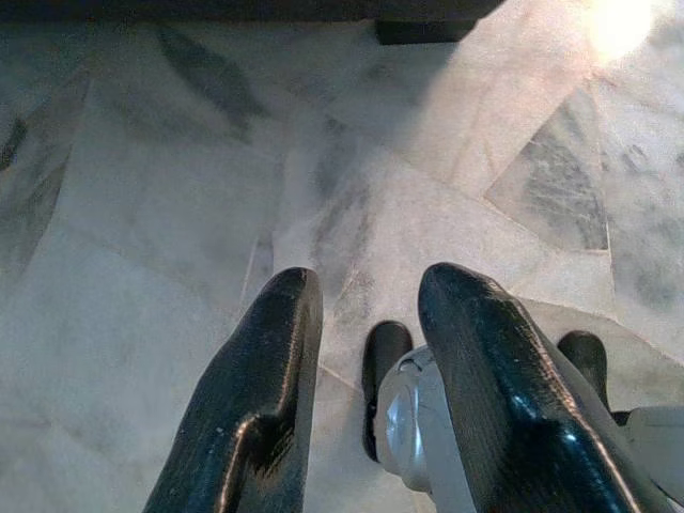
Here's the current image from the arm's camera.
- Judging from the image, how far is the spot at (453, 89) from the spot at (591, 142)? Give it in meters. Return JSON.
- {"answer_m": 0.222}
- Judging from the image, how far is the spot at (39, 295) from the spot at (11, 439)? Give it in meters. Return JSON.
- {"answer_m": 0.221}
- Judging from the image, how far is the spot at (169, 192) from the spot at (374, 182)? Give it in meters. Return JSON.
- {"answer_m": 0.317}
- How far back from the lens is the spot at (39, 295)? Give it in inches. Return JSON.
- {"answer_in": 26.5}
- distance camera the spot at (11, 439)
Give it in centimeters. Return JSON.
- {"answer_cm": 65.8}
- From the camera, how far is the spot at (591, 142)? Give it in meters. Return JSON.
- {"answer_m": 0.652}
